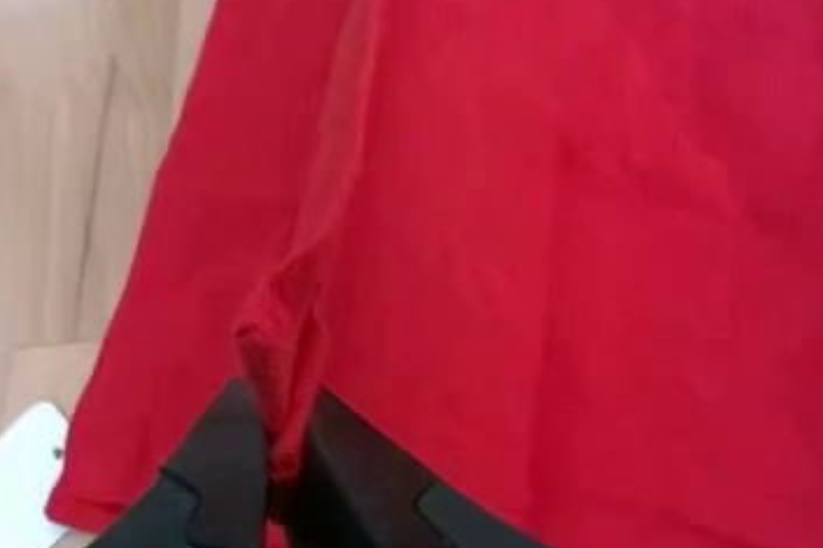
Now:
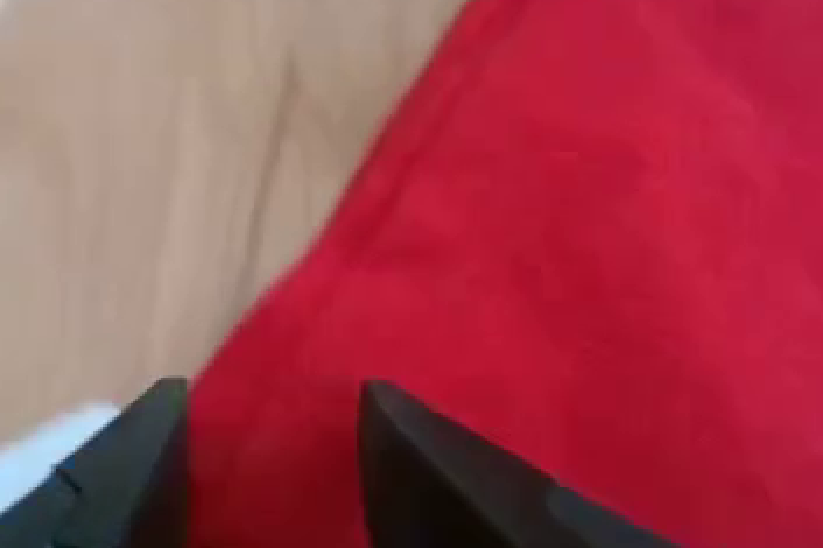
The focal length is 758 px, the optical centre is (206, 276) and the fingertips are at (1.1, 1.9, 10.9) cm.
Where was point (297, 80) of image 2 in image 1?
[116, 70]
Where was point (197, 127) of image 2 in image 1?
[63, 116]
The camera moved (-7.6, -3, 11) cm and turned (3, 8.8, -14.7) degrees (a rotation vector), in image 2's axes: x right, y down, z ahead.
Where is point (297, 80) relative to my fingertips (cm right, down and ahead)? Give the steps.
Match in image 1: (116, 70)
Lens distortion: small
With the camera's turn undone = (116, 70) rotated by (-3, -8.8, 14.7) degrees = (50, 76)
Shift in x = 50 - 297 = -247 px
Pixels from centre = 50 - 206 = -156 px
Depth = (focal length · move right - pixels from centre · move ahead) / shift = (758 · (-7.6) - (-156) · 11) / (-247) = (-5760.8 - (-1716)) / (-247) = -4044.8 / (-247) = 16.4 cm
Right of the camera = (x - centre x) · depth / focal length = (297 - 206) · 16.4 / 758 = 2.0 cm
Down from the camera = (y - centre y) · depth / focal length = (80 - 276) · 16.4 / 758 = -4.2 cm
From the fingertips = (right, down, depth) - fingertips = (2.0, -4.2, 16.4) - (1.1, 1.9, 10.9) = (0.9, -6.1, 5.5) cm
Between the fingers? no
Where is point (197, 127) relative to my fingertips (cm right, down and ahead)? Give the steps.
Match in image 1: (63, 116)
Lens distortion: small
With the camera's turn undone = (63, 116) rotated by (-3, -8.8, 14.7) degrees = (-16, 105)
Shift in x = -16 - 197 = -213 px
Pixels from centre = -16 - 206 = -222 px
Depth = (focal length · move right - pixels from centre · move ahead) / shift = (758 · (-7.6) - (-222) · 11) / (-213) = (-5760.8 - (-2442)) / (-213) = -3318.8 / (-213) = 15.6 cm
Right of the camera = (x - centre x) · depth / focal length = (197 - 206) · 15.6 / 758 = -0.2 cm
Down from the camera = (y - centre y) · depth / focal length = (127 - 276) · 15.6 / 758 = -3.1 cm
From the fingertips = (right, down, depth) - fingertips = (-0.2, -3.1, 15.6) - (1.1, 1.9, 10.9) = (-1.3, -5.0, 4.7) cm
Between the fingers? no
